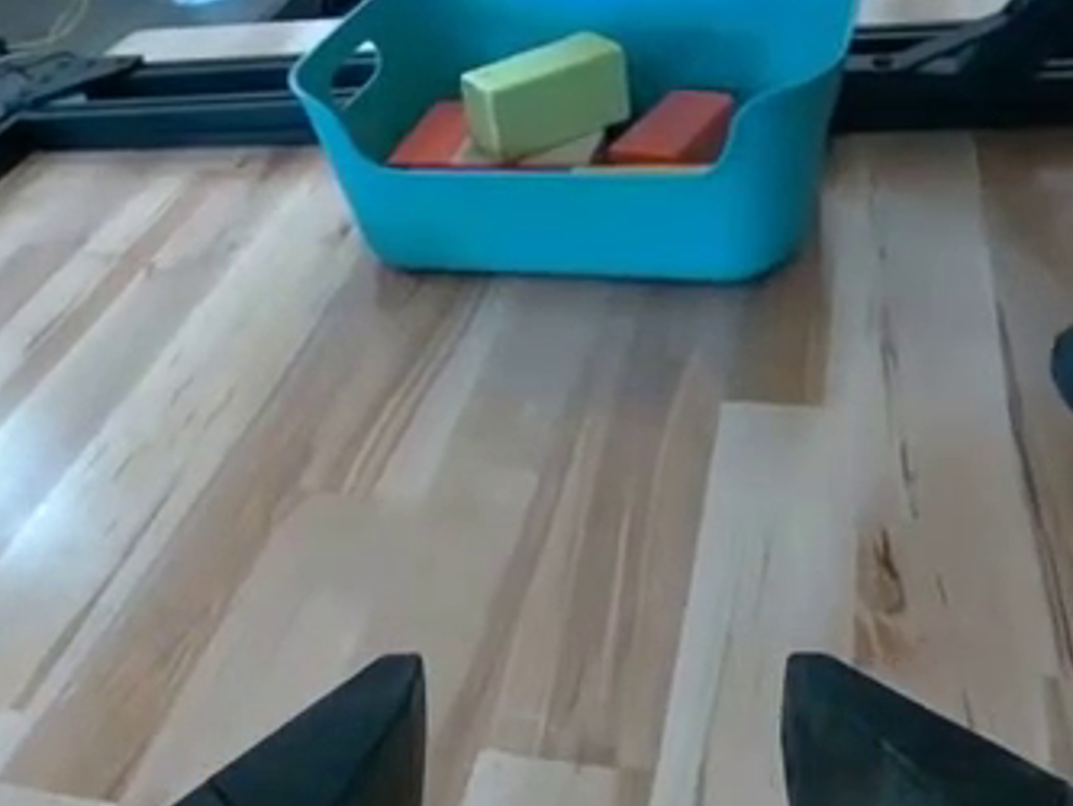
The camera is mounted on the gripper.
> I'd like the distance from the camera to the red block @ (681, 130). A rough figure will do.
Approximately 42 cm
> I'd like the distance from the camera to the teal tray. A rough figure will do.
Approximately 43 cm
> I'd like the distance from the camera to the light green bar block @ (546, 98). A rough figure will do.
Approximately 41 cm
